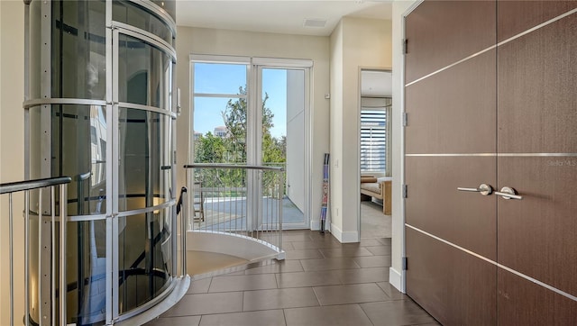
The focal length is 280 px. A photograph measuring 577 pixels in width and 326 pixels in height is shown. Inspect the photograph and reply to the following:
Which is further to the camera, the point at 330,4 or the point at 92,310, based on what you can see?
the point at 330,4

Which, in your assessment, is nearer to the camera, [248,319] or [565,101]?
[565,101]

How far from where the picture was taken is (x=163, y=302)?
2.41 m

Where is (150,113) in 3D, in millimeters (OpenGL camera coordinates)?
(-1175, 425, -2387)

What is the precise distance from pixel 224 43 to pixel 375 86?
4.12 meters

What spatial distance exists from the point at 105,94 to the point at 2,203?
1586 mm

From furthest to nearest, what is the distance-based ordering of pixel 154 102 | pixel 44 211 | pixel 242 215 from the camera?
pixel 242 215 > pixel 154 102 > pixel 44 211

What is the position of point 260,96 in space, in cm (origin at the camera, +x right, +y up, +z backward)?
(-47, 110, -465)

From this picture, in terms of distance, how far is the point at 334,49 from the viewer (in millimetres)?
4430

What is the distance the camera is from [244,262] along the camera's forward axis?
3.63 metres

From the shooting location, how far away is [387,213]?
5988 millimetres

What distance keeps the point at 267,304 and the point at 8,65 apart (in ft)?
10.4

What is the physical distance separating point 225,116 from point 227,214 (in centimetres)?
159

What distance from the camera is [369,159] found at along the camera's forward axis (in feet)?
27.4

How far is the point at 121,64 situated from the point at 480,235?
2773 millimetres

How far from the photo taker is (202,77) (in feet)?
14.9

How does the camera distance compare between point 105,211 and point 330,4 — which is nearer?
point 105,211

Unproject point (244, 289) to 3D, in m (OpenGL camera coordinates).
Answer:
(-0.41, -1.18, -2.61)

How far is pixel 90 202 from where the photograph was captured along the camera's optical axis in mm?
2068

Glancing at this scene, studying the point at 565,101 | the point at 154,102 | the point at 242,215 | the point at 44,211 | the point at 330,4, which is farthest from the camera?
the point at 242,215

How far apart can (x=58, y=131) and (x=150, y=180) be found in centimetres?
72

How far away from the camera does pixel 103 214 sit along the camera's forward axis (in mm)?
2080

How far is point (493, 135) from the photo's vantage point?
1.65 metres
